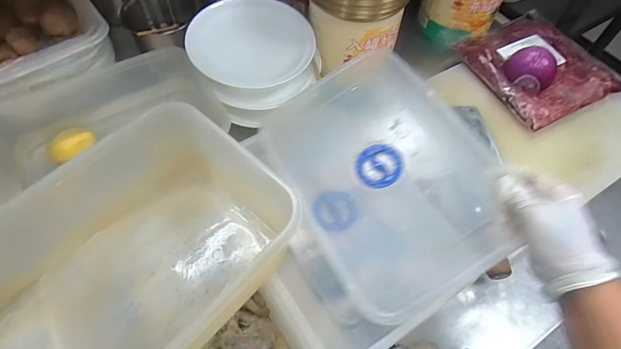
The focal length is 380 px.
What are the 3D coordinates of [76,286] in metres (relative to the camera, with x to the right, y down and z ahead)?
(-0.253, 0.121, 0.406)

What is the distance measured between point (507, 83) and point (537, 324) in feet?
1.330

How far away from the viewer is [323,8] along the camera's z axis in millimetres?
579

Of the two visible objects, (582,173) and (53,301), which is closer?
(53,301)

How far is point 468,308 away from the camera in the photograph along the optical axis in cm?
50.3

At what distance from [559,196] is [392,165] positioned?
0.165m

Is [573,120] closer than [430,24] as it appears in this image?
Yes

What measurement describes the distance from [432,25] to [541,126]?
29.2 cm

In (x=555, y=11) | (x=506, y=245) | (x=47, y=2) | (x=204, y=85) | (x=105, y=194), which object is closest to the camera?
(x=506, y=245)

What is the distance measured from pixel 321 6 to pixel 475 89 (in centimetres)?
32.1

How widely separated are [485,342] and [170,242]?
16.23 inches

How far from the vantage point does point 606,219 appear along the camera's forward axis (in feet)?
1.860

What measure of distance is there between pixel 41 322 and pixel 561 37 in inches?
37.33

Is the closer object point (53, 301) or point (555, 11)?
point (53, 301)

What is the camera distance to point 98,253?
16.67 inches

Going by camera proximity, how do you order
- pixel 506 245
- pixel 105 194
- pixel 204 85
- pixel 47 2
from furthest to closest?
pixel 47 2 → pixel 204 85 → pixel 105 194 → pixel 506 245

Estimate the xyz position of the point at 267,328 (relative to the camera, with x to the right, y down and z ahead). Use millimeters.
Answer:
(-51, 181, 443)

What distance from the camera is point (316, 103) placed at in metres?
0.508

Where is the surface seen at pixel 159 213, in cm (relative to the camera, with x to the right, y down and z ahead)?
(-18.3, 4.8, 45.6)

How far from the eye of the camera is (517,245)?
1.207 ft

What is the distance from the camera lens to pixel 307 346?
1.254 ft

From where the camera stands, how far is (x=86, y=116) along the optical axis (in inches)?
24.33

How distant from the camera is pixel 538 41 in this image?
28.09 inches
